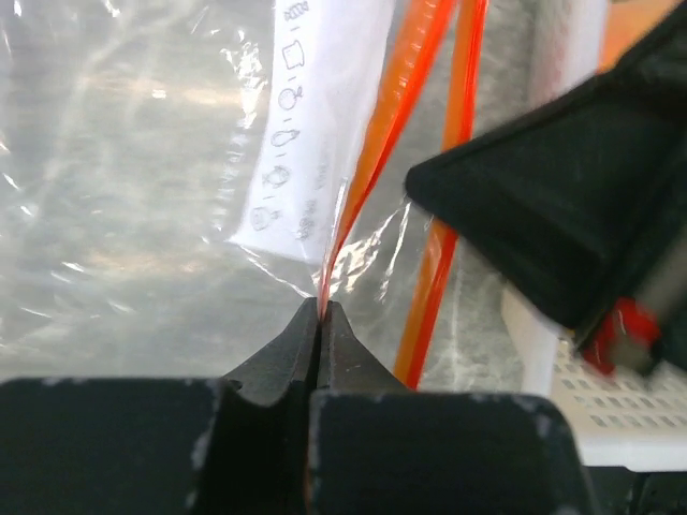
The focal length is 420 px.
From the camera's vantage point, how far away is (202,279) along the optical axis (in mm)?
271

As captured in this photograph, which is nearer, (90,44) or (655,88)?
(655,88)

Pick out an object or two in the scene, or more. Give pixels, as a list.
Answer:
- clear plastic bag [129,214]

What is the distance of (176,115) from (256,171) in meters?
0.06

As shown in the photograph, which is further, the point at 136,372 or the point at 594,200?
the point at 136,372

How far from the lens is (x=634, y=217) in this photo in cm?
9.2

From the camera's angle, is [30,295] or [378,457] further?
[30,295]

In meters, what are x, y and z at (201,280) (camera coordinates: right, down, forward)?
(-0.091, 0.013, 0.271)

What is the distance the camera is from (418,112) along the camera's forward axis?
0.865ft

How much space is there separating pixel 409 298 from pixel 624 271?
0.20 meters

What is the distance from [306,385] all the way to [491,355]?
0.26 metres

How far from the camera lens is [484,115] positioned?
269 millimetres

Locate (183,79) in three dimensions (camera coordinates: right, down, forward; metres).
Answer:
(-0.093, -0.106, 0.245)

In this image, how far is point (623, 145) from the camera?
95 millimetres

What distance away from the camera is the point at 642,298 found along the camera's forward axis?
0.09 metres

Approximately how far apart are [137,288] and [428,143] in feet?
0.68

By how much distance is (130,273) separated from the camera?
10.45 inches

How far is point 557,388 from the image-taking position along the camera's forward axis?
23.9cm
